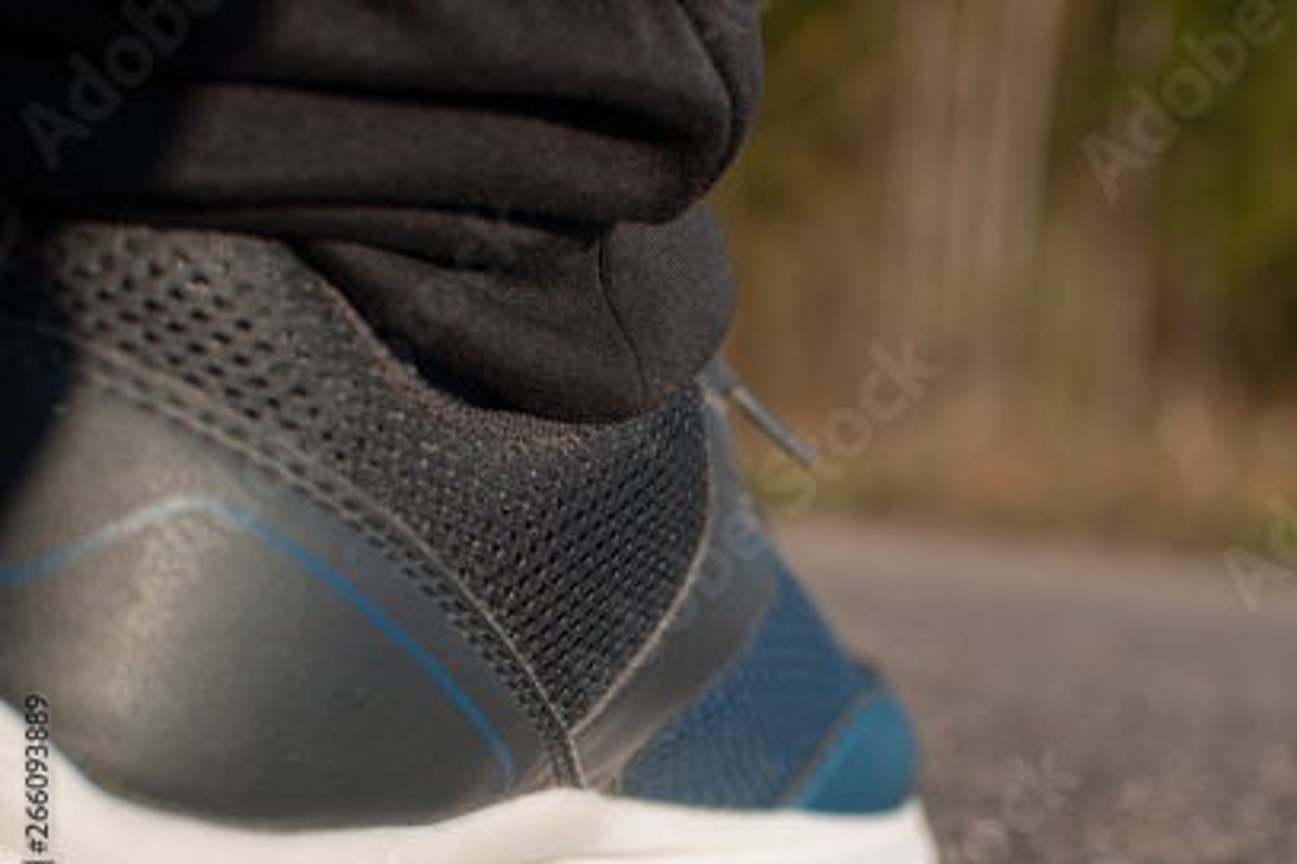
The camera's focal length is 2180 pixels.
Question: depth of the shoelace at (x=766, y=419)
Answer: Approx. 0.476 m.

